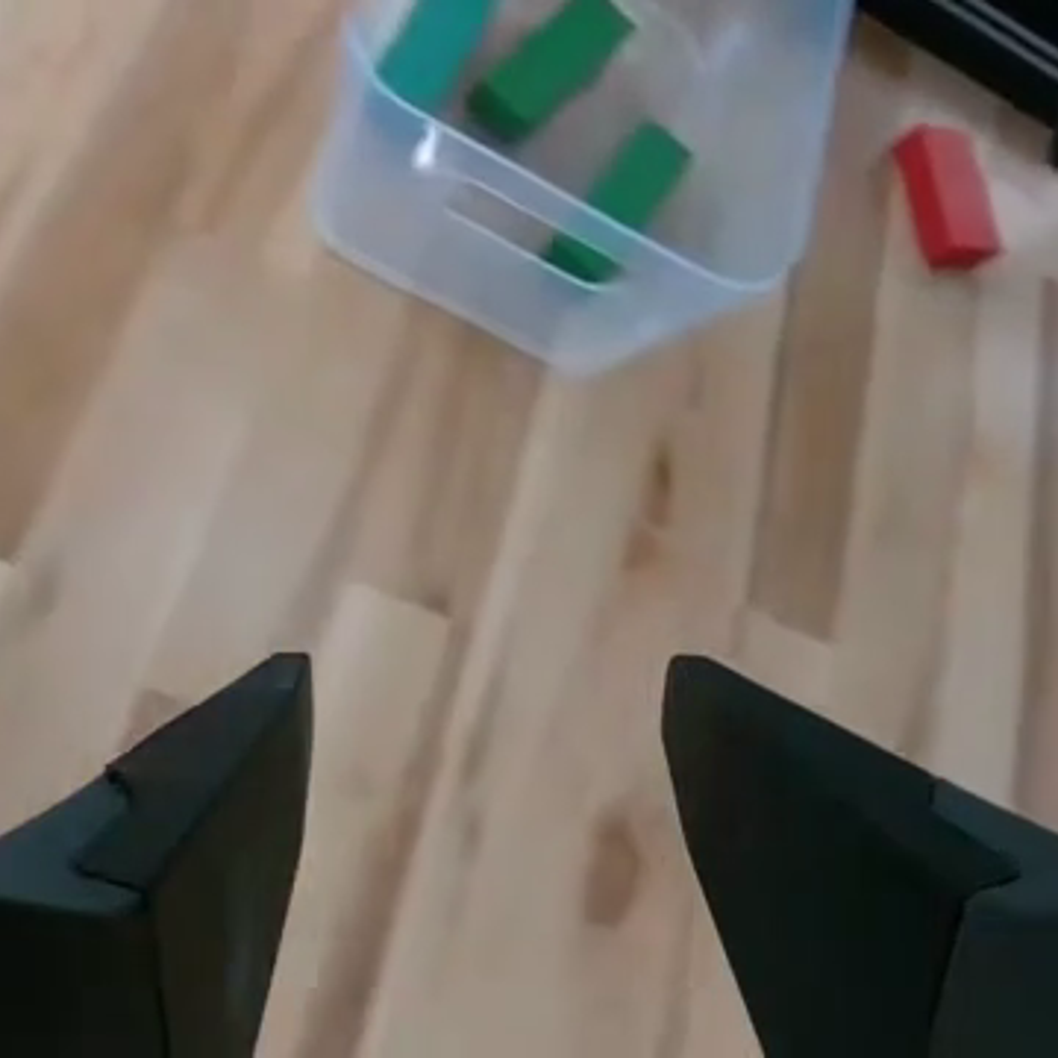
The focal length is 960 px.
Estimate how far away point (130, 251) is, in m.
0.29
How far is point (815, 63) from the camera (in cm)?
30.5
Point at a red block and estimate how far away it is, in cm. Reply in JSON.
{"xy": [950, 204], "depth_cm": 40.2}
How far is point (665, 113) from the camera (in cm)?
37.1
